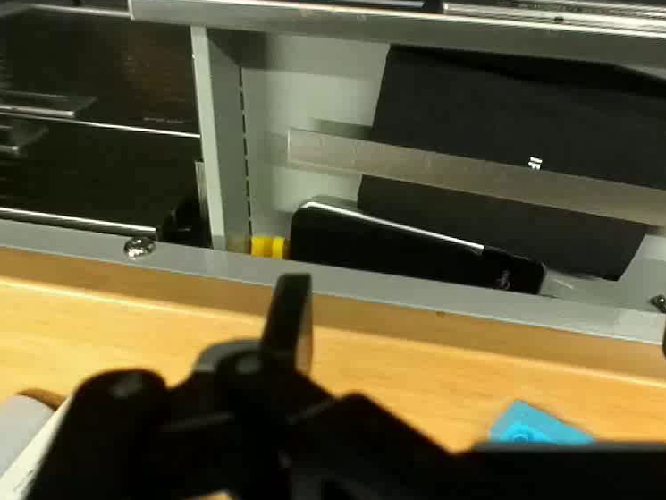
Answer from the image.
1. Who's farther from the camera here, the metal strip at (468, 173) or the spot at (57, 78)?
The spot at (57, 78).
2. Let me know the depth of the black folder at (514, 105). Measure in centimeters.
About 42.0 cm.
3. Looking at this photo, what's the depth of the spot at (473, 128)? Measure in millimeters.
About 435 mm.
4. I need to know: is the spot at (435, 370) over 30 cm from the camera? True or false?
True.
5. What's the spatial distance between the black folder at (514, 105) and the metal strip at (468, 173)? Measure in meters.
About 0.055 m.
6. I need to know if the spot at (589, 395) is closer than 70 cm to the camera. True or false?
True.
